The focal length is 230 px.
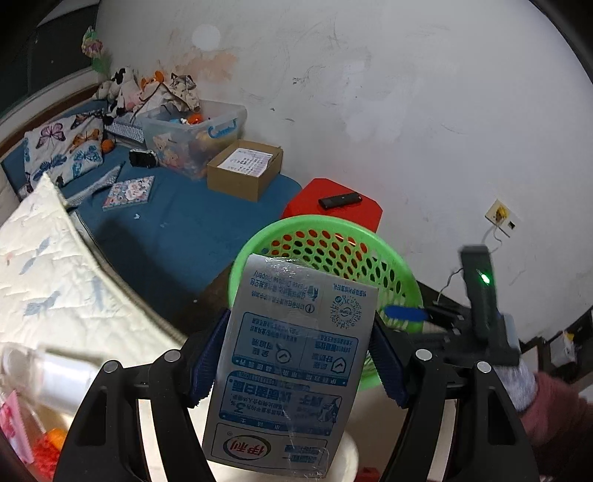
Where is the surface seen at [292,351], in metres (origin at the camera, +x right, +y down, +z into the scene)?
(-0.001, 0.040, 0.086)

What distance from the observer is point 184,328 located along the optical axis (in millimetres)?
462

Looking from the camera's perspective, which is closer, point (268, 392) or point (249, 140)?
point (268, 392)

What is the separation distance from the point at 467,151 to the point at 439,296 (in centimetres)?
72.5

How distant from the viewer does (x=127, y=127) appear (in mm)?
869

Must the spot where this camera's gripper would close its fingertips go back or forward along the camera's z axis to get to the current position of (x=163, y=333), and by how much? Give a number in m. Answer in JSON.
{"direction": "forward", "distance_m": 0.048}

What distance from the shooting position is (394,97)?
566 mm

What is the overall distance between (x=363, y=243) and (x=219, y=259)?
1.320ft

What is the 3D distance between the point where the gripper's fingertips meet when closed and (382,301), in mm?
294

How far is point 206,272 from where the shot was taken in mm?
575

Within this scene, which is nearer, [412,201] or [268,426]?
[268,426]

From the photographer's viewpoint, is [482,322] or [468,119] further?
[468,119]

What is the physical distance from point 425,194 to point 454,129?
27.8 centimetres

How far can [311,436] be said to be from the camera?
2.92 inches

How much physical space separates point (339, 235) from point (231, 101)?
85.0cm

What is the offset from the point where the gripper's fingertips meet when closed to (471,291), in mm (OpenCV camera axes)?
(143, -3, 12)

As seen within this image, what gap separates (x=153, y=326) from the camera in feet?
0.584

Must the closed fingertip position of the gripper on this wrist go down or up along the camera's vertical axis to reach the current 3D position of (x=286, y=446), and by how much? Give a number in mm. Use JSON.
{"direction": "down", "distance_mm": 47}

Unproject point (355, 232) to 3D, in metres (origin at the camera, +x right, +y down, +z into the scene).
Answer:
(0.102, -0.034, 0.378)

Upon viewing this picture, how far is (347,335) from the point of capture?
0.299ft

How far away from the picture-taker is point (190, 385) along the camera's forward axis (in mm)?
61

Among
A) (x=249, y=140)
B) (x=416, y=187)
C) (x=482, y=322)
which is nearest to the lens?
(x=482, y=322)

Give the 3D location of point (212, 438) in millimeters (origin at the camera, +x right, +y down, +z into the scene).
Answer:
(-35, 78, 68)

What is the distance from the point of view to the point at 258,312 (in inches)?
3.53

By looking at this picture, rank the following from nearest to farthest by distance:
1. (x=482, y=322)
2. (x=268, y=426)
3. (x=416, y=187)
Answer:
(x=268, y=426)
(x=482, y=322)
(x=416, y=187)

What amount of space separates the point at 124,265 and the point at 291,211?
52.8cm
